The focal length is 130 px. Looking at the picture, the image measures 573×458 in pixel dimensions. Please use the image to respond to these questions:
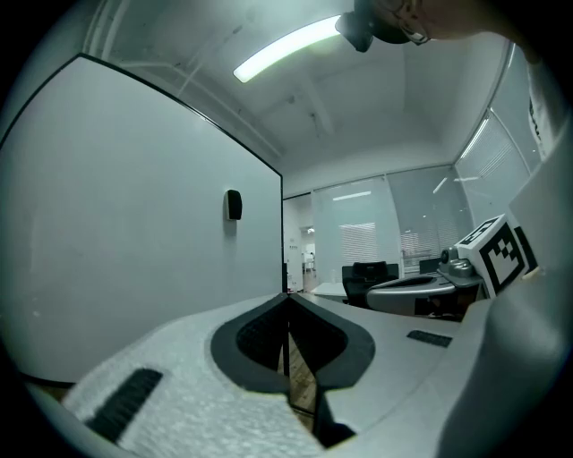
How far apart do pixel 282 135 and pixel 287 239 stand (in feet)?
7.167

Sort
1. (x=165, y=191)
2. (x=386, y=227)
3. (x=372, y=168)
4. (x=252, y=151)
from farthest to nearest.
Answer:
(x=372, y=168)
(x=386, y=227)
(x=252, y=151)
(x=165, y=191)

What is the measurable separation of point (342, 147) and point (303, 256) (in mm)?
2261

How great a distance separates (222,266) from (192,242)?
126 millimetres

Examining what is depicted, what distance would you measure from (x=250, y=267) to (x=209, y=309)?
0.222 m

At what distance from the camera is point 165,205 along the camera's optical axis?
28.5 cm

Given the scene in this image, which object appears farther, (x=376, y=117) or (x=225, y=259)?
(x=376, y=117)

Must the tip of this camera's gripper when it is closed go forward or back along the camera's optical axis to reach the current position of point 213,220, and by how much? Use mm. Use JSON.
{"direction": "forward", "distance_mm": 304}

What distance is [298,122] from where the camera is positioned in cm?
214.0

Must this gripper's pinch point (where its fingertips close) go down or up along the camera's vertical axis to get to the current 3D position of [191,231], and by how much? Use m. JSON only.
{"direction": "up", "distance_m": 0.047}

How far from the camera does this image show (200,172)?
1.250 ft

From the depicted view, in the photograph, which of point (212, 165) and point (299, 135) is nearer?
point (212, 165)

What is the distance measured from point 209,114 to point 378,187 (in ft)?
9.468

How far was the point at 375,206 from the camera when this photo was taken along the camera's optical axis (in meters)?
1.773

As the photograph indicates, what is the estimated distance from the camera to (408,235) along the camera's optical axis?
148.2 cm

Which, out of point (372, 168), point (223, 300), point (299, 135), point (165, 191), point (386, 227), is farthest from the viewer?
point (299, 135)

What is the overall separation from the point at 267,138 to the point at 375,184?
88.03 inches

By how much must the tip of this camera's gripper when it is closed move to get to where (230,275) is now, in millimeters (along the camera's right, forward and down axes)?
(-203, 332, 109)

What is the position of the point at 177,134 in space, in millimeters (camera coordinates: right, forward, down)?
(-345, 307, -301)

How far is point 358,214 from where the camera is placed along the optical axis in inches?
74.72

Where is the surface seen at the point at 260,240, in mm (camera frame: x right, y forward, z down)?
(-114, 605, 51)

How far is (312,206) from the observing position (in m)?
2.323

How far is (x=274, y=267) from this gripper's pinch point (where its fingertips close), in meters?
0.577

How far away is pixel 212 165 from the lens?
424mm

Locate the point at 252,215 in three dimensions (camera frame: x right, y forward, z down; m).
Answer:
(-0.149, 0.576, -0.061)

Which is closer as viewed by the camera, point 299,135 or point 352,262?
point 352,262

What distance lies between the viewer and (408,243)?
147.0cm
